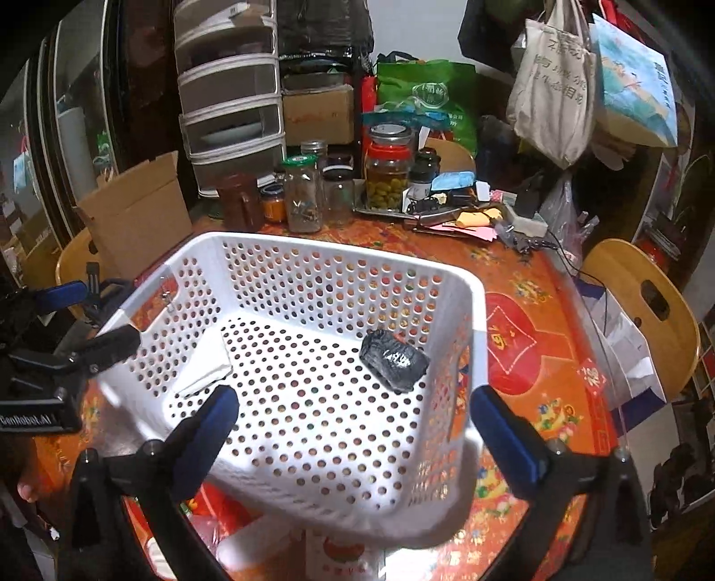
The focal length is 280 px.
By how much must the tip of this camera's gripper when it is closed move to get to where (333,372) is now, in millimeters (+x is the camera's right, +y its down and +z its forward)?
(-23, 32, 154)

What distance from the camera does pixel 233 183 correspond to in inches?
17.92

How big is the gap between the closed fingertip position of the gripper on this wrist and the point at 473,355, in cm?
8.0

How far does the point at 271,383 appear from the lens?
27.3cm

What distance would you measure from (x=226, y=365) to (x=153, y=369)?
0.288ft

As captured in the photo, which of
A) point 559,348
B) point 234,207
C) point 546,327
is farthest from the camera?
point 234,207

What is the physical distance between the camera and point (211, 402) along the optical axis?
87 millimetres

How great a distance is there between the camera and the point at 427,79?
68.5 centimetres

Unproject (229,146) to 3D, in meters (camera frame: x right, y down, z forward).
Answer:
(-0.266, -0.345, 0.472)

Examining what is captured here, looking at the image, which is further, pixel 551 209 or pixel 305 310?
pixel 551 209

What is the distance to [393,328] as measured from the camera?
0.947ft

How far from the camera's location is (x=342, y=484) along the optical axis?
20.1 centimetres

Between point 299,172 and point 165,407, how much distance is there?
1.359ft

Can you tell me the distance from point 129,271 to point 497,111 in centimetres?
127.9

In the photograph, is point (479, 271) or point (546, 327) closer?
point (546, 327)

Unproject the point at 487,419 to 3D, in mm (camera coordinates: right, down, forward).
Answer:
(51, 42, 89)

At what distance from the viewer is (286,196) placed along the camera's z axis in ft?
1.539

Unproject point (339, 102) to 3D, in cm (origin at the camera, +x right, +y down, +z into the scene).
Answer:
(-4.7, -68.3, 72.8)

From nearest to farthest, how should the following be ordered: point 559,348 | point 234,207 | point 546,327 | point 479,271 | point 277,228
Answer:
point 559,348, point 546,327, point 479,271, point 234,207, point 277,228

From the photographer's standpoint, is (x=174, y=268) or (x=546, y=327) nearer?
(x=174, y=268)

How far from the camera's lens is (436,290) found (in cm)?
24.0

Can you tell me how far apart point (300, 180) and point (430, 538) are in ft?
1.630

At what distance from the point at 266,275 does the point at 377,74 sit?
1.002 metres

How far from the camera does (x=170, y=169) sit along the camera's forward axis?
42.2cm

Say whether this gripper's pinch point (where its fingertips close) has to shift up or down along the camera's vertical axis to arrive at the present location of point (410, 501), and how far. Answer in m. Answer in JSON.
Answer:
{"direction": "down", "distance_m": 0.116}

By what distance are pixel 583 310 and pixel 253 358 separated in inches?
20.59

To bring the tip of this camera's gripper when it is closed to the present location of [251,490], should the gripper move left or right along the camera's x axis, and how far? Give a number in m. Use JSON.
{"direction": "left", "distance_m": 0.051}
